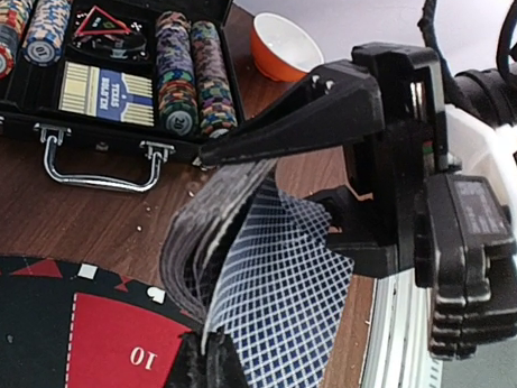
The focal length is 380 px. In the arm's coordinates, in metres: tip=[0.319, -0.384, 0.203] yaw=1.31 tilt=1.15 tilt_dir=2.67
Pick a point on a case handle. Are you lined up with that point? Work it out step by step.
Case handle: at (52, 136)
Going straight down, the gripper lands at: (99, 379)
Gap right in the image ≈ -0.071 m
Gap up in the image ≈ 0.179 m
Image right, in the arm's axes = (cos(yaw), sin(yaw)) = (cos(1.31), sin(1.31)) = (0.258, 0.966)
Image up, in the arm's axes = (-sin(yaw), cos(yaw)) = (-0.966, 0.258)
Move = gap right · image right + gap up · image up = -0.071 · (0.258, 0.966) + 0.179 · (-0.966, 0.258) = (-0.191, -0.022) m
Target = tip + move = (0.319, -0.384) + (-0.191, -0.022) = (0.128, -0.406) m
Length of the move = √((-0.191)² + (-0.022)²) = 0.192 m
Lined up (within 0.02 m)? 0.192 ≥ 0.02, so no
